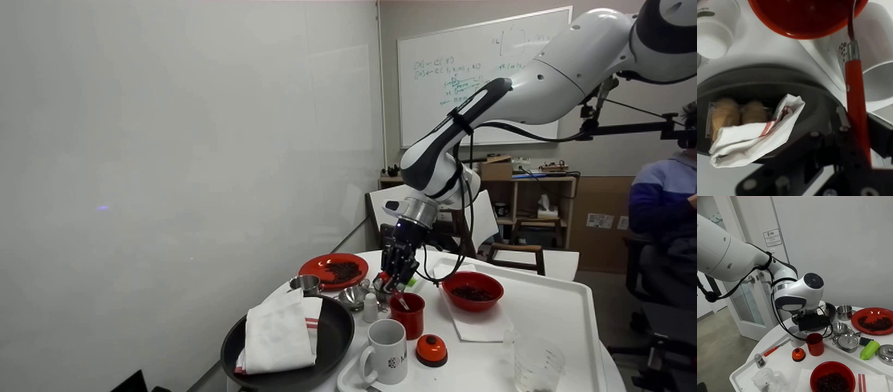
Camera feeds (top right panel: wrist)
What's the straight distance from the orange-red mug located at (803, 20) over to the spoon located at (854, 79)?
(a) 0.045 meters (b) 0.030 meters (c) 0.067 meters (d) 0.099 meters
c
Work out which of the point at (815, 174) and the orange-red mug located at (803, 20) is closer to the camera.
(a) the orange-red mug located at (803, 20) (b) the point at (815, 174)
b
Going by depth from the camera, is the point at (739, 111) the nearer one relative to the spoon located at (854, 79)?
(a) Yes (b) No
b
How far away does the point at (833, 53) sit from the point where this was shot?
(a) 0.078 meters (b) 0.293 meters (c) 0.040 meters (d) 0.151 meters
b
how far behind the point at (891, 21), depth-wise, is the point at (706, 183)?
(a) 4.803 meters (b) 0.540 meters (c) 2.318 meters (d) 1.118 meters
b
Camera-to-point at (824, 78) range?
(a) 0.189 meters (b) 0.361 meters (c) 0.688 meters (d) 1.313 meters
b
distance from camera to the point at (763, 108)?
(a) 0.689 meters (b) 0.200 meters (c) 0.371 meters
c
